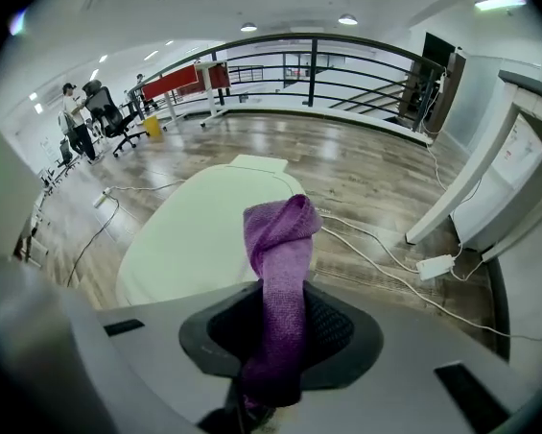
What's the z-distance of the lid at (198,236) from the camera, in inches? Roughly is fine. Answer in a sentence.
The depth of the lid at (198,236) is 6 inches.
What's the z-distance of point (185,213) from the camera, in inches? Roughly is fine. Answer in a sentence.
The depth of point (185,213) is 7 inches.
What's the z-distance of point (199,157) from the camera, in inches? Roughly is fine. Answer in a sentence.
The depth of point (199,157) is 42 inches.
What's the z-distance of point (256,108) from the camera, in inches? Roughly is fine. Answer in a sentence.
The depth of point (256,108) is 67 inches.
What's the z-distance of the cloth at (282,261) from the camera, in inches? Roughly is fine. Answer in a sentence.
The depth of the cloth at (282,261) is 4 inches.
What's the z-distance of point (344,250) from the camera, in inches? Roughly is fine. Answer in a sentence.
The depth of point (344,250) is 21 inches.
